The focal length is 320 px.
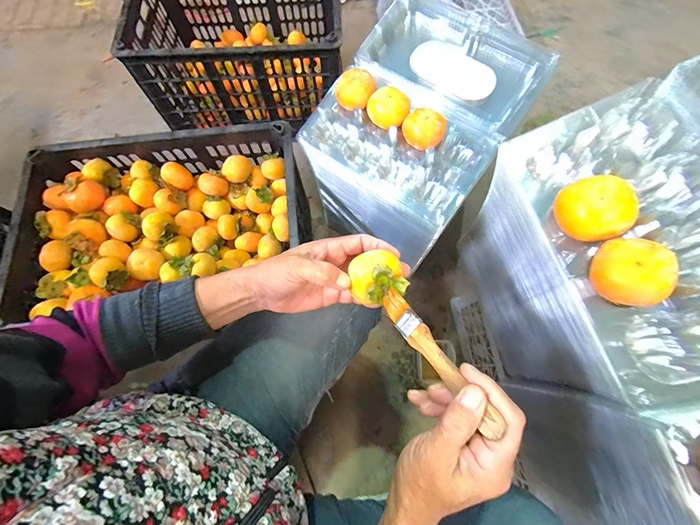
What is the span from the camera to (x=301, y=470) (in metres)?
0.674

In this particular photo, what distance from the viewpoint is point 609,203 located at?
0.844 feet

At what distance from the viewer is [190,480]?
0.225 meters

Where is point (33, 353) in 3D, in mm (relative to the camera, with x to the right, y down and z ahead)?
(-250, 71, 249)

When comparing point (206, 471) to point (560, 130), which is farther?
point (560, 130)

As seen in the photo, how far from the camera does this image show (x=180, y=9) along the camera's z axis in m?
0.888

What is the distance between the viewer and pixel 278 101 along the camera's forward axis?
2.645 feet

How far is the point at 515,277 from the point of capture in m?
0.440

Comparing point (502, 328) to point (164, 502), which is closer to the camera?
point (164, 502)

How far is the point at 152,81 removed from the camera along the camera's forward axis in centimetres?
74.6

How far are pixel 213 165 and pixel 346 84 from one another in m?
0.368

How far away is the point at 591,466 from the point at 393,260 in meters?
0.332

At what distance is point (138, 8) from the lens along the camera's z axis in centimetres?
73.4

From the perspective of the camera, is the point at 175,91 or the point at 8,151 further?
the point at 8,151

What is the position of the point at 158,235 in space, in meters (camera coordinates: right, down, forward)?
(-0.352, -0.050, 0.582)

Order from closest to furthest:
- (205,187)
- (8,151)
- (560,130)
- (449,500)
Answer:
(449,500), (560,130), (205,187), (8,151)

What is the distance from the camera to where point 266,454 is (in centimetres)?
35.1

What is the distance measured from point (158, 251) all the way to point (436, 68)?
22.53 inches

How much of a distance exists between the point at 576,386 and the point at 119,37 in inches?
40.64

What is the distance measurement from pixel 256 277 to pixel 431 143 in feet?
0.957

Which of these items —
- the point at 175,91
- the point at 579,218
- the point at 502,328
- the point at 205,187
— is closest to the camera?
the point at 579,218

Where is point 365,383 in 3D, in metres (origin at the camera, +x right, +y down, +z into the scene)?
(0.034, 0.275, 0.722)

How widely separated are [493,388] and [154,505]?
23.5 centimetres
